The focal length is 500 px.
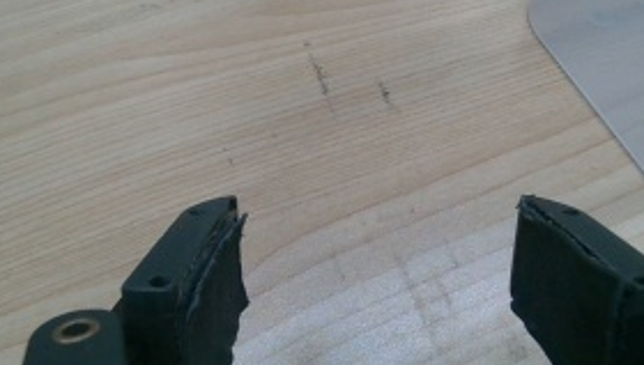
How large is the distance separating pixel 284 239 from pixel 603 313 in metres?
0.11

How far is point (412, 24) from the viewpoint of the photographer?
8.22 inches

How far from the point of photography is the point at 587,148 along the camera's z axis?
17.2cm

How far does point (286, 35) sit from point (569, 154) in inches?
4.75

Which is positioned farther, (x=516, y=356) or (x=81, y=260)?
(x=81, y=260)

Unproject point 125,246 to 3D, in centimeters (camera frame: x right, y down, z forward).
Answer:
(-6.8, 2.2, 17.3)

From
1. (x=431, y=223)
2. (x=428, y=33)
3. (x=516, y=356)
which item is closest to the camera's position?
(x=516, y=356)

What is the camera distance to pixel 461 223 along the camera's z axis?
16.4 cm

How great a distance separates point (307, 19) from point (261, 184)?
8.1 centimetres

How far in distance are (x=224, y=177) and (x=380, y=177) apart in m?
0.06

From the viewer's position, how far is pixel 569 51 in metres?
0.18

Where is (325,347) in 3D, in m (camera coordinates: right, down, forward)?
(0.001, 0.050, 0.149)

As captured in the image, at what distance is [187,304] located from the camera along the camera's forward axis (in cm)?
7.3

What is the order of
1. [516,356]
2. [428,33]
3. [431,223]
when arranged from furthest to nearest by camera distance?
[428,33], [431,223], [516,356]

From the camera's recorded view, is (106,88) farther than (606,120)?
Yes

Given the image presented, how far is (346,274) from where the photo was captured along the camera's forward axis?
0.16 meters

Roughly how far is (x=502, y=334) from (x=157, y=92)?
0.515ft

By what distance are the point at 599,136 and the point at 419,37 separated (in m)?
0.08

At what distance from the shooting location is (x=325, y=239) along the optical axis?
16.6 cm

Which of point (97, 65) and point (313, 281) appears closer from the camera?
point (313, 281)

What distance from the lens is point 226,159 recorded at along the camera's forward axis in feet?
0.61

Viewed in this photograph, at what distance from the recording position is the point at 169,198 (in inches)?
7.09

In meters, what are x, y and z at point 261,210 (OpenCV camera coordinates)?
(-0.021, 0.010, 0.174)
